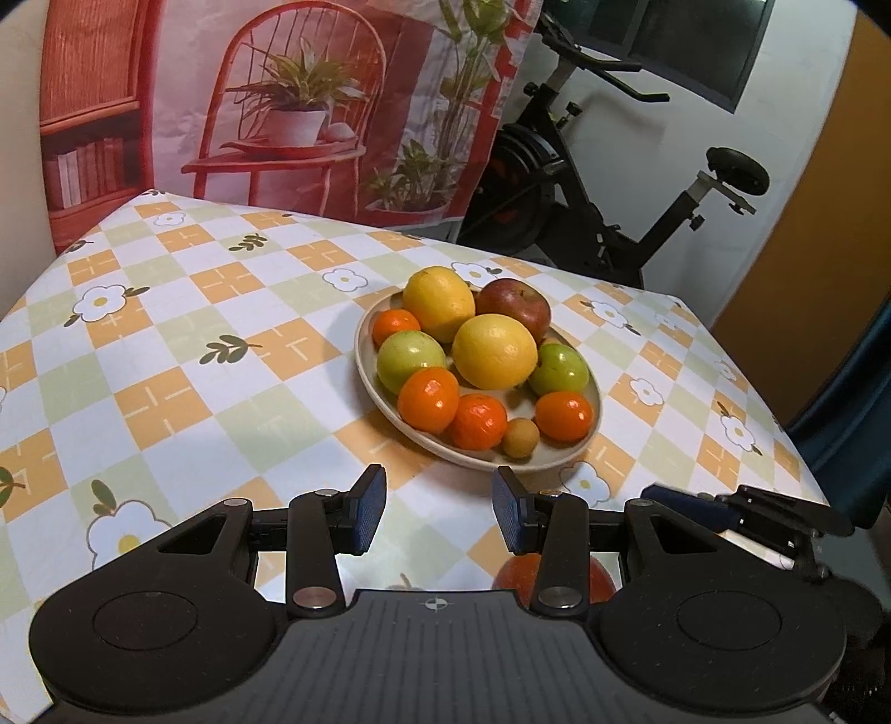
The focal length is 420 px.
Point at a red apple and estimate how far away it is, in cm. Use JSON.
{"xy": [512, 297], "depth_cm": 32.6}
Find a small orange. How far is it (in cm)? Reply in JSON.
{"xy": [428, 395], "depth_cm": 23.8}
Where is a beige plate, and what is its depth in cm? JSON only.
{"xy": [465, 458], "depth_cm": 23.6}
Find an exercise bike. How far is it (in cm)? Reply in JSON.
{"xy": [515, 212], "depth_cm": 134.4}
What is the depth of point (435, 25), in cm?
74.4
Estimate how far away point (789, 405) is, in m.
0.71
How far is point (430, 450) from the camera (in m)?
0.27
